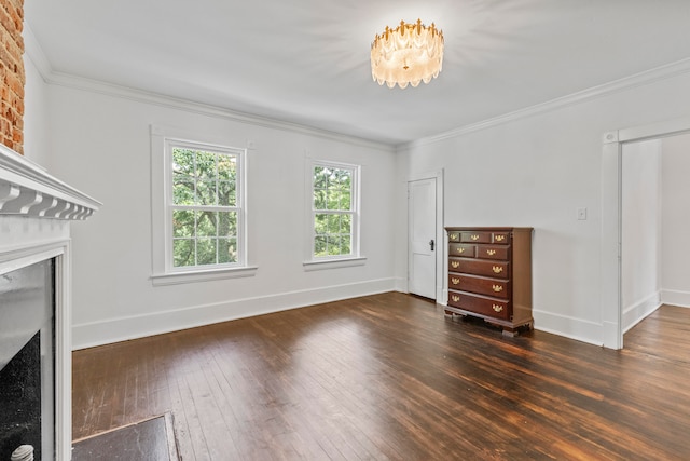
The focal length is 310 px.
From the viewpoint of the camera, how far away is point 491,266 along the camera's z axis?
137 inches

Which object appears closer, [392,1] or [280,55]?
[392,1]

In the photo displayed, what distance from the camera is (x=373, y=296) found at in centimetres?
498

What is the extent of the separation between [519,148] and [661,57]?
1357 millimetres

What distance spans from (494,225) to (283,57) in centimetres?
307

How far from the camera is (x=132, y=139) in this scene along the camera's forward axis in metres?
3.13

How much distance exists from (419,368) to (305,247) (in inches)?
91.9

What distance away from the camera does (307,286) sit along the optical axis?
173 inches

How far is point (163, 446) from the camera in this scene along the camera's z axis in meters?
1.66

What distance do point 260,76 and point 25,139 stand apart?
1764 millimetres

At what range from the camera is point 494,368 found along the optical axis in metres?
2.53

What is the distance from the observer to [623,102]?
2896 mm

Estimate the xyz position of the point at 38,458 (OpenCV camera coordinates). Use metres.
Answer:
(-1.19, 0.88, 1.21)

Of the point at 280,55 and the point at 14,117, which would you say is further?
the point at 280,55

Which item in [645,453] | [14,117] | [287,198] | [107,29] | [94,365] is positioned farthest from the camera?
[287,198]

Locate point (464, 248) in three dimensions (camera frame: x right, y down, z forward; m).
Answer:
(1.45, 0.22, 3.79)

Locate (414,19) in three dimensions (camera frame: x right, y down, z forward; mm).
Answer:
(449, -1357, 2014)

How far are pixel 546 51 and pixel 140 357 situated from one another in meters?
4.13

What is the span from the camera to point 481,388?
223cm

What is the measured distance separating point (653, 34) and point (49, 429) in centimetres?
409

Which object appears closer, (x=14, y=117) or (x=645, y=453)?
(x=14, y=117)

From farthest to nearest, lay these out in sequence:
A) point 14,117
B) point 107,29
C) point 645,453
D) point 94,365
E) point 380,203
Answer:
point 380,203, point 94,365, point 107,29, point 645,453, point 14,117

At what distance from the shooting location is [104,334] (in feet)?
9.85
